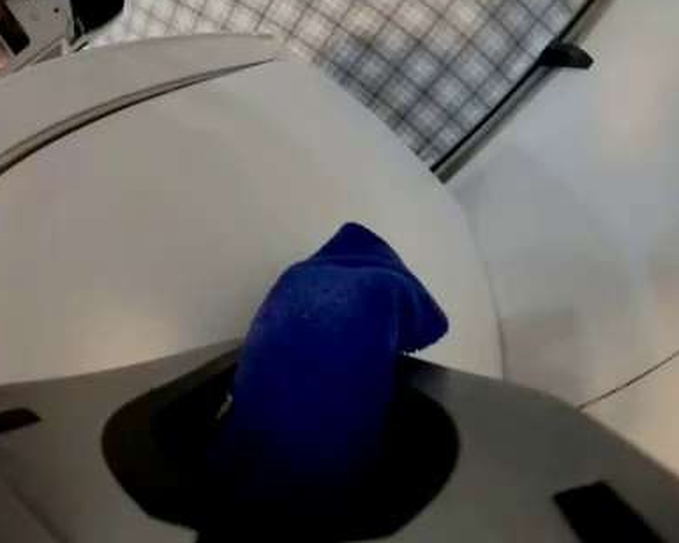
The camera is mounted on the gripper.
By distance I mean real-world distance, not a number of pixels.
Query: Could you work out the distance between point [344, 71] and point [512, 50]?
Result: 36.7cm.
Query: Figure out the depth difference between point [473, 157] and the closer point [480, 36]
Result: 17.7cm.
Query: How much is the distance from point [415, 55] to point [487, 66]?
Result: 15.7cm.
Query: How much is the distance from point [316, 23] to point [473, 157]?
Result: 47.0cm.
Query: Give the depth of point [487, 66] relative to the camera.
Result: 43.1cm.
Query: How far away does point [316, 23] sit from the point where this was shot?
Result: 41.5cm.
